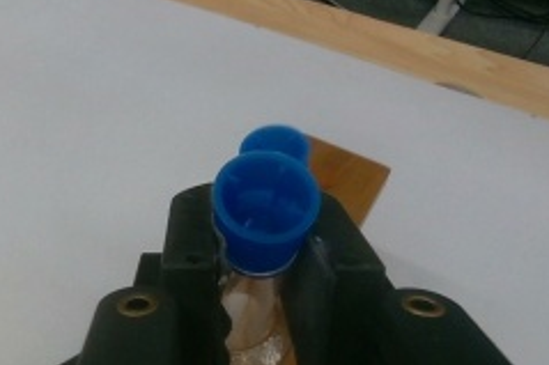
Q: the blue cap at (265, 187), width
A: 0.018 metres
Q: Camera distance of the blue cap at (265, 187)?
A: 0.091 metres
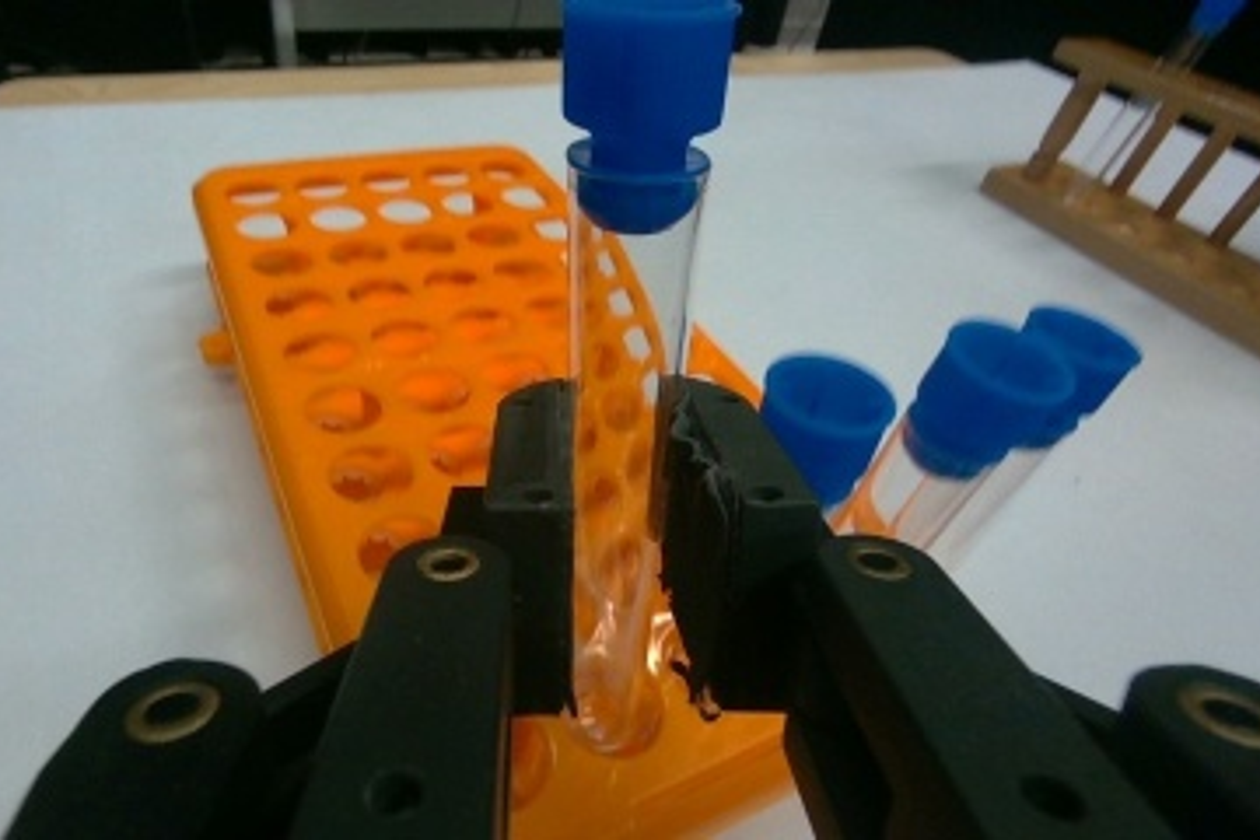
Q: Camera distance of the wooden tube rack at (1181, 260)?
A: 0.384 metres
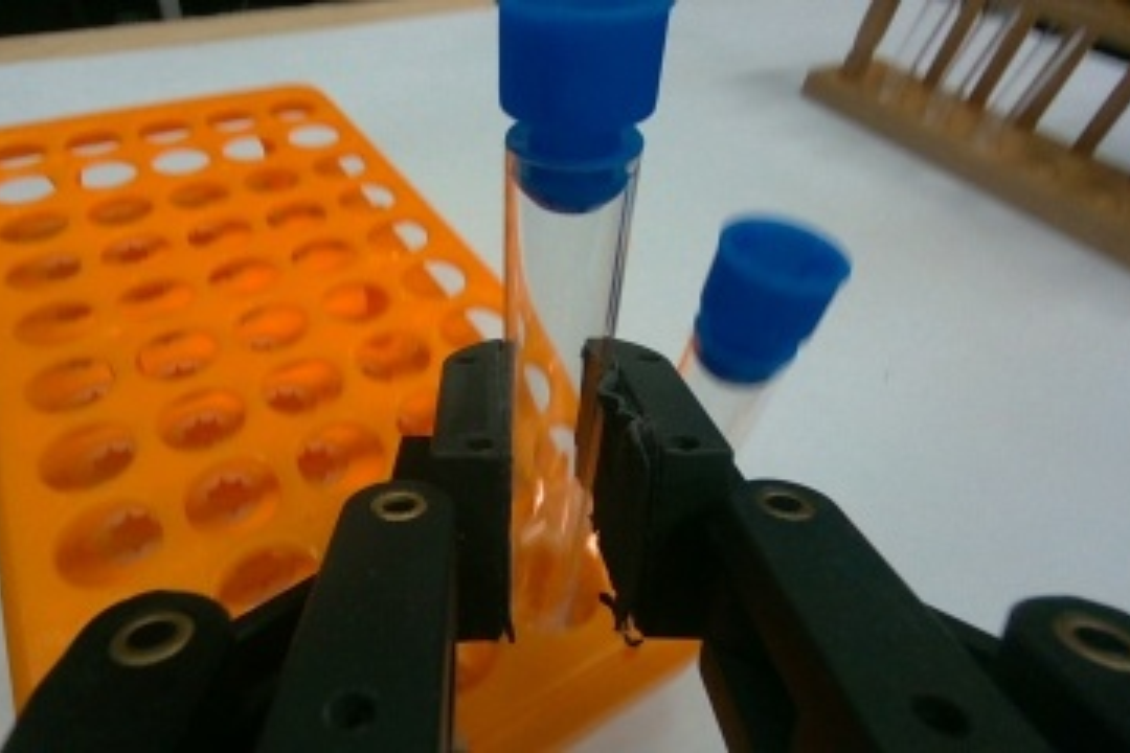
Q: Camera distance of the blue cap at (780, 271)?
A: 0.086 metres
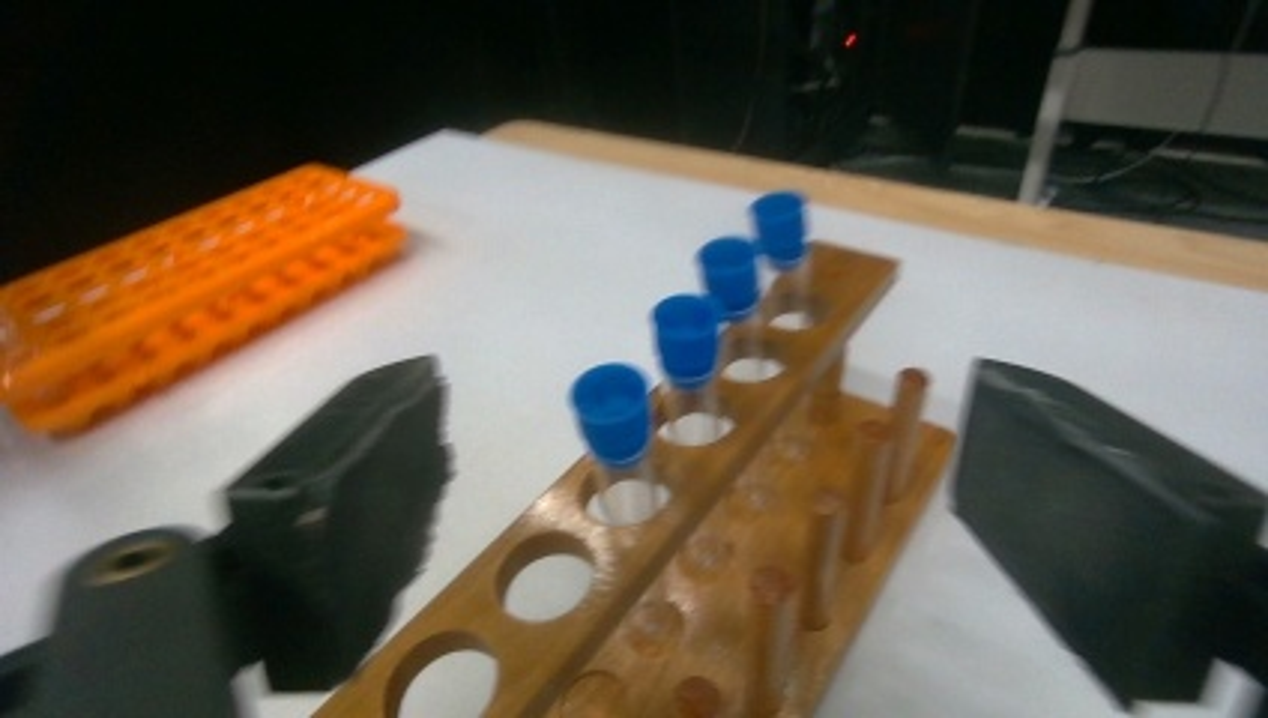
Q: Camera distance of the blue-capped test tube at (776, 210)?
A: 0.185 metres
